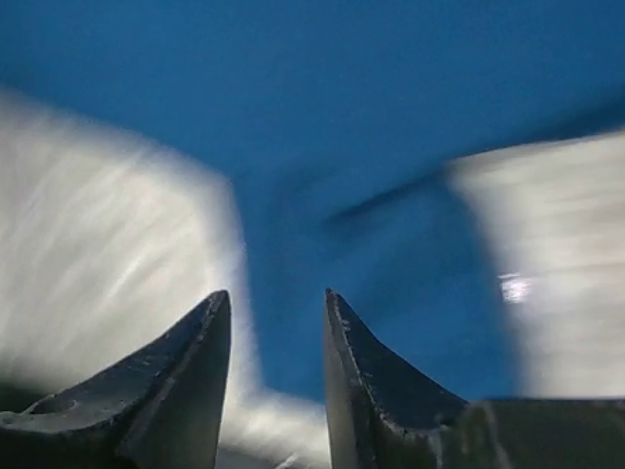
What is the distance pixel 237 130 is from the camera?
301mm

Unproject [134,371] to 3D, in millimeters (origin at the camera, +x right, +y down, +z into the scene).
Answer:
(-30, 23, 91)

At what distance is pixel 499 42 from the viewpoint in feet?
0.734

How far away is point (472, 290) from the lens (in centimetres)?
24.8

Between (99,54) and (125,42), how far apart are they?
0.027 m

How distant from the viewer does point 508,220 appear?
236 mm

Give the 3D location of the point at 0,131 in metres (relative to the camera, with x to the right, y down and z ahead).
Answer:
(-0.248, -0.082, 0.429)

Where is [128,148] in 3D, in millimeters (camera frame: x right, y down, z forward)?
(-118, -55, 352)

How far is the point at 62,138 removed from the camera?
0.388m

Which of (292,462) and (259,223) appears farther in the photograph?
(292,462)

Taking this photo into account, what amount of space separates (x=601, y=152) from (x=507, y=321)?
0.079m

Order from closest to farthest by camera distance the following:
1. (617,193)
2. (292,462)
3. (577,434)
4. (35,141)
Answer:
1. (577,434)
2. (617,193)
3. (292,462)
4. (35,141)

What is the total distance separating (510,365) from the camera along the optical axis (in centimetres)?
24.4

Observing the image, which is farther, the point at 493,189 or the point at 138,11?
the point at 138,11

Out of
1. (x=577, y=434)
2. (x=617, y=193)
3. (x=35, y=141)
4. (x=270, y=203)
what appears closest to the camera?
(x=577, y=434)

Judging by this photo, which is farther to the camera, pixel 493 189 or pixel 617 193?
pixel 493 189

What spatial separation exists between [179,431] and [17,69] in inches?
15.71

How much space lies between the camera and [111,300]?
1.269 feet

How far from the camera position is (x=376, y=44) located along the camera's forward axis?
0.825 feet

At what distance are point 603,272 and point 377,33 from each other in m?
0.139

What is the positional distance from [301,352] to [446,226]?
0.354ft

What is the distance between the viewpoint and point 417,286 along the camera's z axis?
0.260 metres

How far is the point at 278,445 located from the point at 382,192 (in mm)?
167
